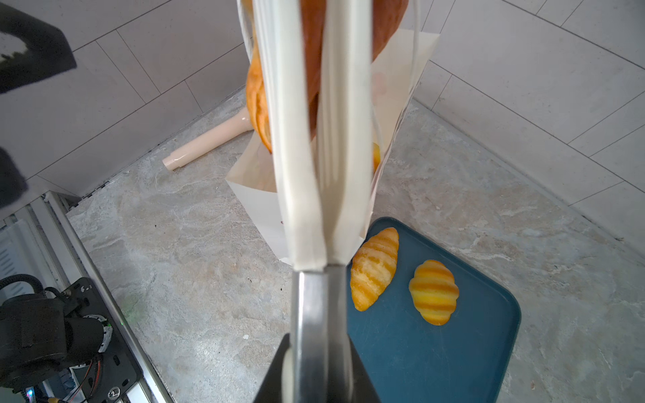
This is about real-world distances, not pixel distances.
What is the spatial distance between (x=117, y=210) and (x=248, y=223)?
0.872ft

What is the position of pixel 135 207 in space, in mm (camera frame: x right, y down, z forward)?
(-350, -21, 454)

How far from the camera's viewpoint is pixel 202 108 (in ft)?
1.91

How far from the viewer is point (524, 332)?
0.36 metres

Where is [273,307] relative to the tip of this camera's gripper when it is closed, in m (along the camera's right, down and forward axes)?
(-0.062, 0.092, 0.290)

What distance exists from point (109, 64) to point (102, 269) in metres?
0.35

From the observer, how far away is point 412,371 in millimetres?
342

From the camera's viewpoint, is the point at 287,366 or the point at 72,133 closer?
the point at 287,366

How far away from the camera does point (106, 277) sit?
407mm

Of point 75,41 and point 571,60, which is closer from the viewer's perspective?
point 571,60

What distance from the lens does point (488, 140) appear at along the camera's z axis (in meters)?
0.49

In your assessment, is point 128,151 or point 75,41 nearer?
point 75,41

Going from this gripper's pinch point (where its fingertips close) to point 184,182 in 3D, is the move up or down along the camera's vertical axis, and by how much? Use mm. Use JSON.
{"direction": "up", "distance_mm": 119}

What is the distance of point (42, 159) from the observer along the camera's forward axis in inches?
16.87

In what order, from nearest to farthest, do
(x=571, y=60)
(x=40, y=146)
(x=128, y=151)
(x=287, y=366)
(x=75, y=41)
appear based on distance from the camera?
1. (x=287, y=366)
2. (x=571, y=60)
3. (x=75, y=41)
4. (x=40, y=146)
5. (x=128, y=151)

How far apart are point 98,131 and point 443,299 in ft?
2.29

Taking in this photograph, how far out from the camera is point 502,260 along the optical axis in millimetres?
405

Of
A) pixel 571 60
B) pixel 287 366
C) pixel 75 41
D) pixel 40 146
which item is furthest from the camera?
pixel 40 146

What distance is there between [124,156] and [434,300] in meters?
0.68

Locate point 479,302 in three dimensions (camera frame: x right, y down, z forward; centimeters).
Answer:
(28.1, 13.2, 37.6)

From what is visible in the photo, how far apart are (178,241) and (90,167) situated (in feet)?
0.89

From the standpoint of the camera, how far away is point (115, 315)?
1.251 ft

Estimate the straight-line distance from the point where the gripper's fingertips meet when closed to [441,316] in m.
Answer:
0.33

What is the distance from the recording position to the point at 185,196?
1.508ft

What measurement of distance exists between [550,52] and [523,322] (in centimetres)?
40.1

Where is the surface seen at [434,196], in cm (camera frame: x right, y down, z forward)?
(24.6, -3.7, 44.9)

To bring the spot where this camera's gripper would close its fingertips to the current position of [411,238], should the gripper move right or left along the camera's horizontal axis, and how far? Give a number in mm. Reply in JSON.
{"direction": "right", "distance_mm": 186}
